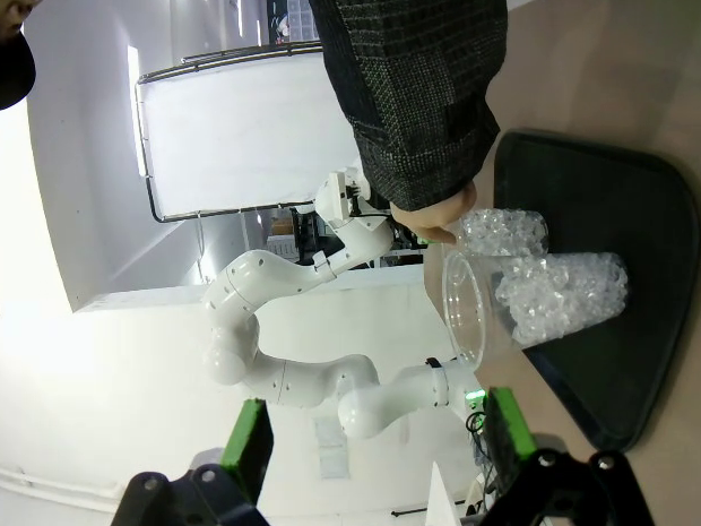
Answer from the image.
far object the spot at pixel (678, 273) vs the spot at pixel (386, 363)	the spot at pixel (386, 363)
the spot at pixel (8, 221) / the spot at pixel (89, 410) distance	1.3 metres
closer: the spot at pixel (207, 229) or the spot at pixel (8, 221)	the spot at pixel (8, 221)
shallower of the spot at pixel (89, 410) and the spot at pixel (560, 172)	the spot at pixel (560, 172)
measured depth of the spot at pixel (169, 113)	2.2 metres
